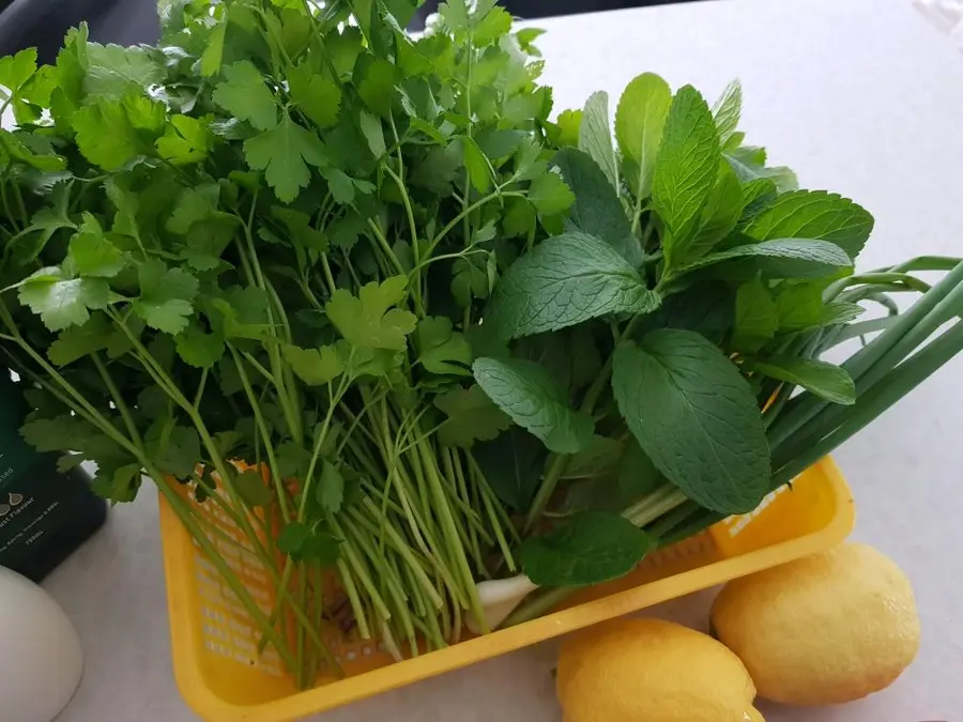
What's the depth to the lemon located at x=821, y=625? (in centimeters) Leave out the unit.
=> 51.6
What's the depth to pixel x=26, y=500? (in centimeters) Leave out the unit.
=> 54.2
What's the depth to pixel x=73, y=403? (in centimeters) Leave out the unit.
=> 49.9
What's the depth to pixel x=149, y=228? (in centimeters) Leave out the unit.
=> 47.3
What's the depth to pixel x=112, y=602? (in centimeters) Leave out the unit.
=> 59.1
